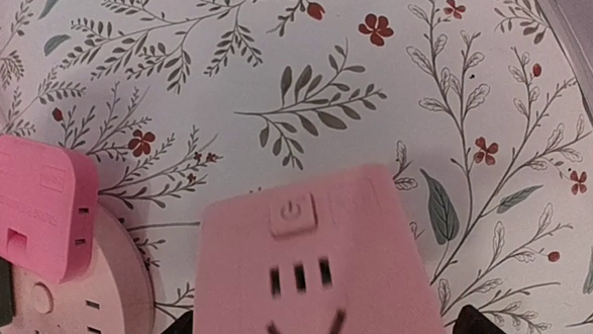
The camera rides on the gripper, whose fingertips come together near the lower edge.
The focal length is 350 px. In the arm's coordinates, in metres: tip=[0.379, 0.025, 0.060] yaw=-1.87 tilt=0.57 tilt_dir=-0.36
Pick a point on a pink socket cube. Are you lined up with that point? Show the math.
Pink socket cube: at (46, 182)
Spot straight below the gripper: (327, 331)
Gap right in the image ≈ -0.108 m
Gap up in the image ≈ 0.045 m
Image right, in the arm's axes = (cos(yaw), sin(yaw)) = (cos(-1.87), sin(-1.87)) = (-0.295, -0.956)
Image up, in the arm's axes = (-sin(yaw), cos(yaw)) = (0.956, -0.295)
Move = gap right × image right + gap up × image up = -0.108 × (-0.295, -0.956) + 0.045 × (0.956, -0.295) = (0.075, 0.090) m
New position = tip + move = (0.379, 0.025) + (0.075, 0.090) = (0.454, 0.115) m
Length of the move = √(0.075² + 0.090²) = 0.117 m
Lined up (within 0.02 m)? 0.117 ≥ 0.02, so no
